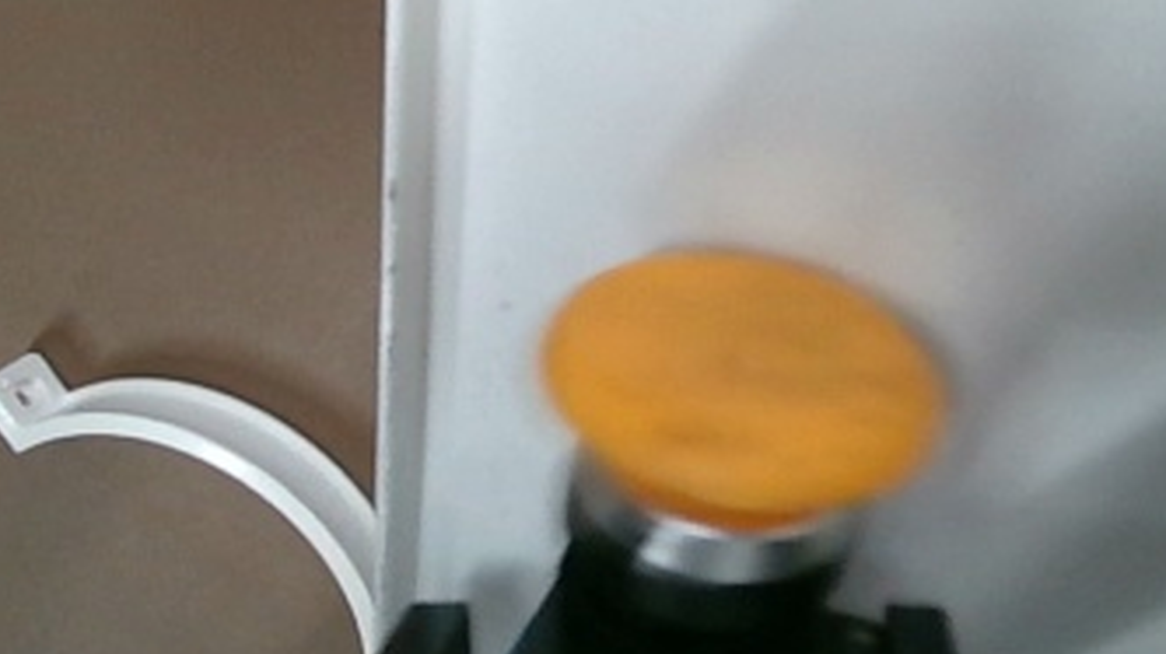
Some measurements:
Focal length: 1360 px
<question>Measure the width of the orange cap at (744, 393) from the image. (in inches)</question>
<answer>1.7</answer>
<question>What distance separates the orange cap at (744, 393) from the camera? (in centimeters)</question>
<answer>14.7</answer>
